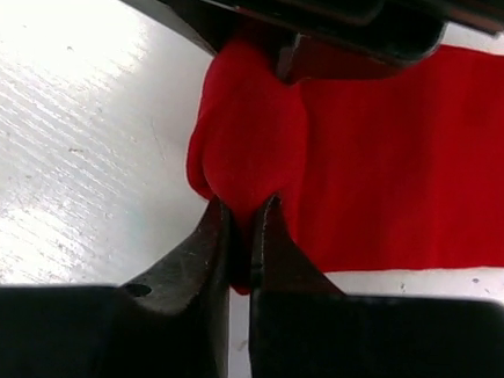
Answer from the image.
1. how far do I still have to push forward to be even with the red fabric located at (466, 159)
2.7 centimeters
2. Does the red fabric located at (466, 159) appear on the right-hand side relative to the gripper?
yes
